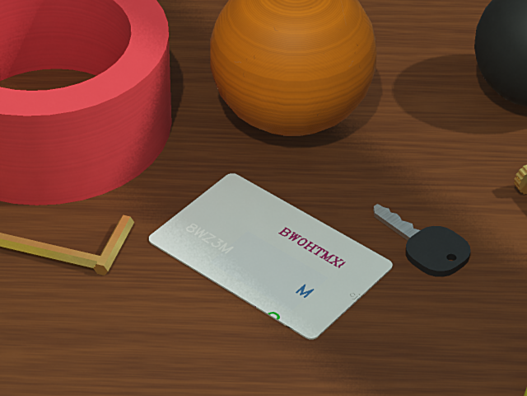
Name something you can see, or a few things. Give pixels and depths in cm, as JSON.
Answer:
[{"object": "key", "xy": [428, 245], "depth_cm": 63.4}]

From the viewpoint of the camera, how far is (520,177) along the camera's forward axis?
655 millimetres

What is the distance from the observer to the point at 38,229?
64.3 centimetres

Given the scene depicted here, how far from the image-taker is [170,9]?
29.77 inches

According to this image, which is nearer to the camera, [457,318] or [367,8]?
[457,318]

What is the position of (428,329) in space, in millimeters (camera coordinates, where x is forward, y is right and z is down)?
(605, 63, 50)

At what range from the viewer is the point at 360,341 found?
60.0 centimetres

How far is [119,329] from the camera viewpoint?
23.74 inches

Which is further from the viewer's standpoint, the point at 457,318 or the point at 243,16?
the point at 243,16

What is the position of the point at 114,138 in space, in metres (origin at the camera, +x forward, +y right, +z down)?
(0.644, -0.061, -0.024)

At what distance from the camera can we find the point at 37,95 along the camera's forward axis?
0.63 metres

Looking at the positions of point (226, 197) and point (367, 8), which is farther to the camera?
point (367, 8)

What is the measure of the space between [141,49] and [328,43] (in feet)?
0.26

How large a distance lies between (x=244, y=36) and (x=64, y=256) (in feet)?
0.38

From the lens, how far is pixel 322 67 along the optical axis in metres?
0.65

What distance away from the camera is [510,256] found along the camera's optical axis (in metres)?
0.64

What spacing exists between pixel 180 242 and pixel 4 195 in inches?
3.05

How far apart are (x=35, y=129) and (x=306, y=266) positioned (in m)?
0.12
